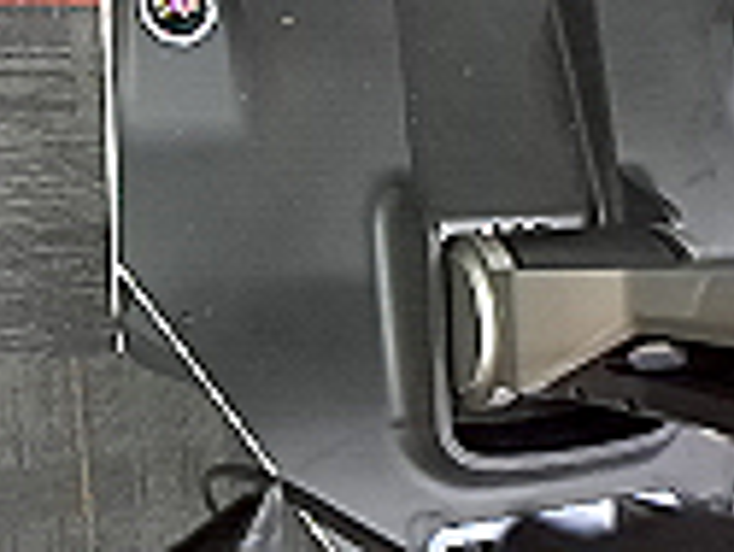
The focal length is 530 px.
1. When you look at this photo, can you tell me which of the two, the spot at pixel x=431, y=26 or the spot at pixel x=137, y=132, is positioned farther away from the camera that took it?
[A] the spot at pixel x=137, y=132
[B] the spot at pixel x=431, y=26
[B]
2. Which sits further from the lens, the spot at pixel x=413, y=79 or the spot at pixel x=196, y=214?
[A] the spot at pixel x=413, y=79
[B] the spot at pixel x=196, y=214
[A]
3. How far into the scene is the spot at pixel x=513, y=273, counting from the camera?
[A] 13.4 inches
[B] 26.1 inches
[C] 6.8 inches
[A]
